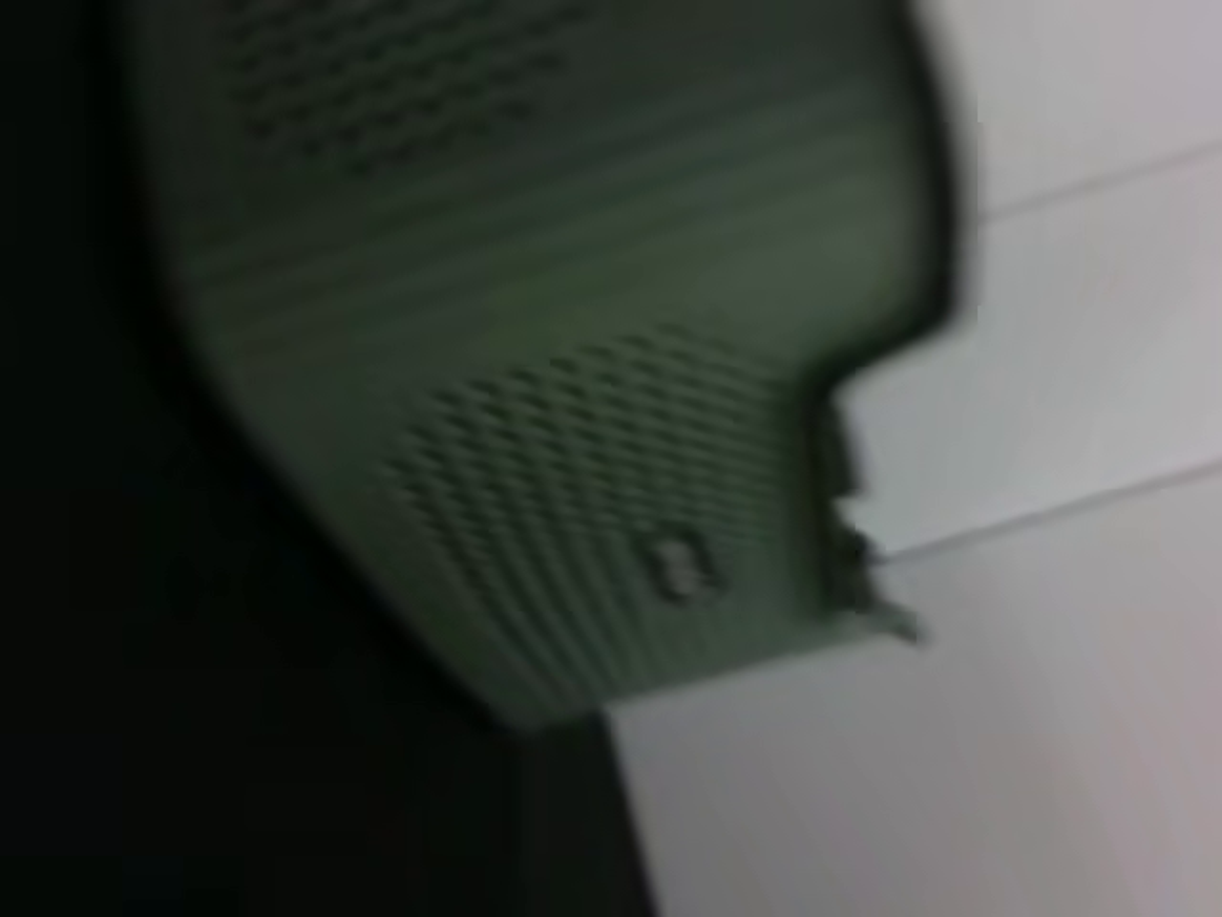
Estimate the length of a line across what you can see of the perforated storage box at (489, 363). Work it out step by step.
Physical span ≈ 17.4 cm
Edges: (191, 363), (869, 363)
Span in the image = 869 − 191 = 678 px
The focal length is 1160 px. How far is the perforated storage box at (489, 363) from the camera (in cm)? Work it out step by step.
Distance = focal length × physical span ÷ span in the image = 1160 × 17.4 ÷ 678 = 29.8 cm
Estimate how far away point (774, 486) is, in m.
0.366
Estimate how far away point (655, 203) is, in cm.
26.8
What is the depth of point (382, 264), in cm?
27.7
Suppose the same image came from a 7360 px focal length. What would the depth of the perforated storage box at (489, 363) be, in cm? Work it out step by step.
Distance = focal length × physical span ÷ span in the image = 7360 × 17.4 ÷ 678 = 188.9 cm
